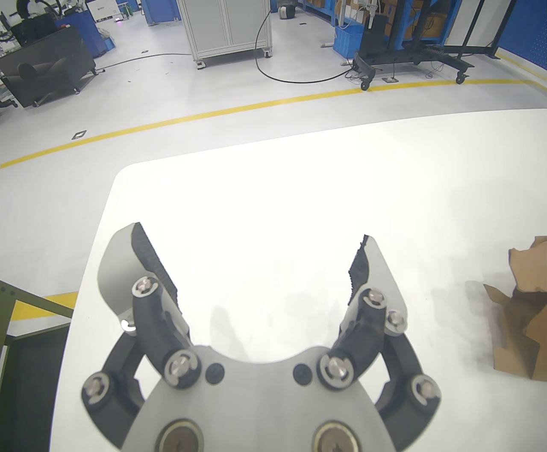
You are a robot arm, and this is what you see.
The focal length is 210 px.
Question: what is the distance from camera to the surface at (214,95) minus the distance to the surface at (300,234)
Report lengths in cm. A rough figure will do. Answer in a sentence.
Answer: Depth difference is 177 cm.

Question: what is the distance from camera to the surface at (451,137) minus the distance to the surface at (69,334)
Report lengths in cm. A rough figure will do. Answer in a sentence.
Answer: Depth difference is 13 cm.

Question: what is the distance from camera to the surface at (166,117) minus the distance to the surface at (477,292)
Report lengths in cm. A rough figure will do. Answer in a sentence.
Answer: Depth difference is 167 cm.

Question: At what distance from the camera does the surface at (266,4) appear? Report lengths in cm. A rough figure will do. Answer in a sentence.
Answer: The camera is 210 cm from the surface at (266,4).

